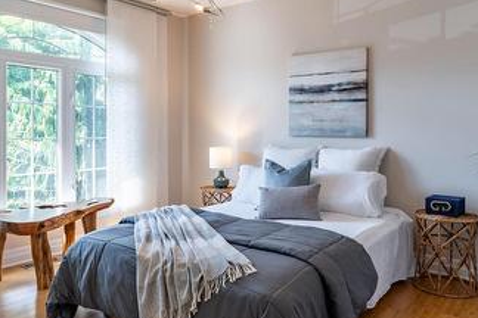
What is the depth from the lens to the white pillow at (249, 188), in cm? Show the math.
Edges: (253, 165), (244, 203)
True size parallel to the image plane ≈ 36.1 cm
Apparent size = sqrt((253 - 244)^2 + (203 - 165)^2) = 39 px
Focal length ≈ 400 px
Depth = focal length * true size / apparent size = 400 * 36.1 / 39 = 370.3 cm
